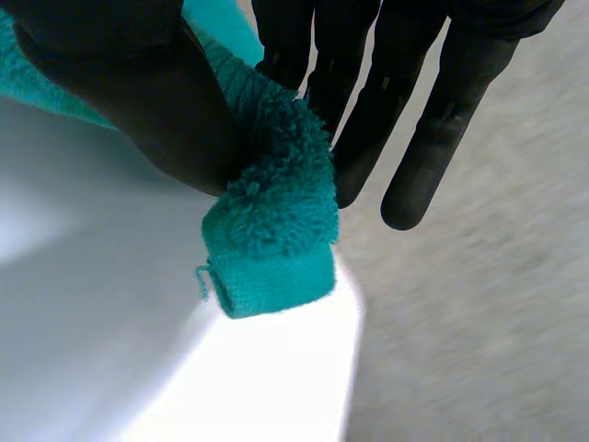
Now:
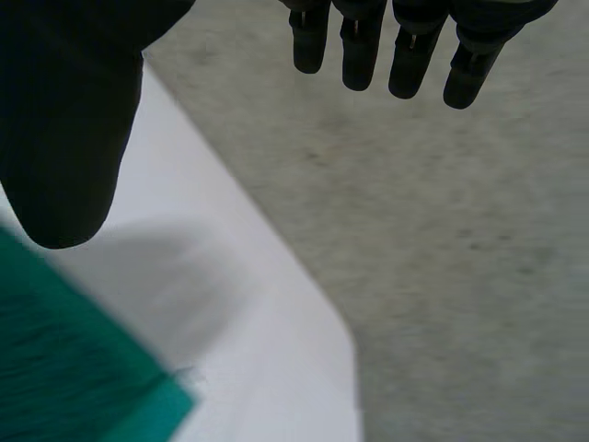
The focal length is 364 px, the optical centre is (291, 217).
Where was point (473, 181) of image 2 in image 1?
[482, 191]
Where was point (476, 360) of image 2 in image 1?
[463, 336]
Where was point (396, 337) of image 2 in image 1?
[398, 309]
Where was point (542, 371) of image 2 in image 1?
[518, 353]
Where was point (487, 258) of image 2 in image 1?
[485, 256]
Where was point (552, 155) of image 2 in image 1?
[559, 176]
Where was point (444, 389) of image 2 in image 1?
[433, 354]
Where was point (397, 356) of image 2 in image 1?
[397, 324]
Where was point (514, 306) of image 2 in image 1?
[503, 298]
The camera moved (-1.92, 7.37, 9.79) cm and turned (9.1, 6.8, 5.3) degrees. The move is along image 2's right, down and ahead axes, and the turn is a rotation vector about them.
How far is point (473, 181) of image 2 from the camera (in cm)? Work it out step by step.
Match in image 1: (482, 191)
Lens distortion: small
Corrected for the turn = (482, 191) rotated by (-9.1, -6.8, -5.3) degrees = (429, 234)
Shift in y = 234 - 181 = 53 px
Pixels from centre = 234 - 217 = 17 px
Depth = (focal length · move down - pixels from centre · move ahead) / shift = (364 · 7.37 - 17 · 9.79) / 53 = (2682.68 - 166.43) / 53 = 2516.25 / 53 = 47.5 cm
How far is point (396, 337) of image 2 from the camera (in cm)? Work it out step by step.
Match in image 1: (398, 309)
Lens distortion: small
Corrected for the turn = (398, 309) rotated by (-9.1, -6.8, -5.3) degrees = (368, 361)
Shift in x = 368 - 396 = -28 px
Pixels from centre = 368 - 291 = 77 px
Depth = (focal length · move right - pixels from centre · move ahead) / shift = (364 · (-1.92) - 77 · 9.79) / (-28) = (-698.88 - 753.83) / (-28) = -1452.71 / (-28) = 51.9 cm
